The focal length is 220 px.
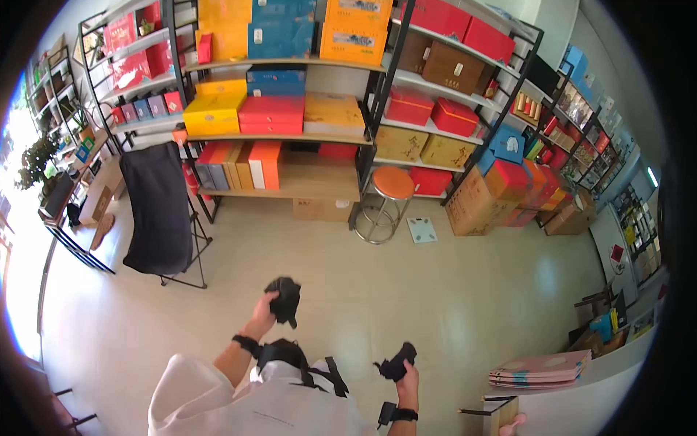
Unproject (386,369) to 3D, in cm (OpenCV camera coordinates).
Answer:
(12.1, 44.9, 55.1)

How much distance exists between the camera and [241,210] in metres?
1.573

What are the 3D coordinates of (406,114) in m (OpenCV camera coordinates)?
(0.379, -0.663, 1.303)

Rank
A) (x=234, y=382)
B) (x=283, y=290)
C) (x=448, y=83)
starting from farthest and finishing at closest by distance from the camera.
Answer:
(x=448, y=83) > (x=283, y=290) > (x=234, y=382)

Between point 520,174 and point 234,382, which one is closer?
point 234,382

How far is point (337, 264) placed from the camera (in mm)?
1511

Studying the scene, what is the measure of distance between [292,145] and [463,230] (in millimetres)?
1608

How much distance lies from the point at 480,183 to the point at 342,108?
1185 mm

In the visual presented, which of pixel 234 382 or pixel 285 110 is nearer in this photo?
pixel 234 382

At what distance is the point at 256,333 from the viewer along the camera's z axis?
0.460 meters

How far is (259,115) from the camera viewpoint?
1.088 metres

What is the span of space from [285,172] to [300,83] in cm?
65.7

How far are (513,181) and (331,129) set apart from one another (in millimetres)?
1379

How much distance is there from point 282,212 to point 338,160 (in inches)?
21.69

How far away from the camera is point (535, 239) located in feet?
5.434

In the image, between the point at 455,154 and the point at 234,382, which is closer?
the point at 234,382

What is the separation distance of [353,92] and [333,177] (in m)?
0.618

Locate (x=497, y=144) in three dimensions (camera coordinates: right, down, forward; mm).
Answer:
(1175, -562, 1395)

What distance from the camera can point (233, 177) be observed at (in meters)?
1.250

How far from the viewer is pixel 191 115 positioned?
950 millimetres

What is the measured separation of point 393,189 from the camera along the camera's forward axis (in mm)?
1352

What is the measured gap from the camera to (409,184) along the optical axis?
1.381 m

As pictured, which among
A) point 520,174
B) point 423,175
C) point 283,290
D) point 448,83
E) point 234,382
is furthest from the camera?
point 423,175
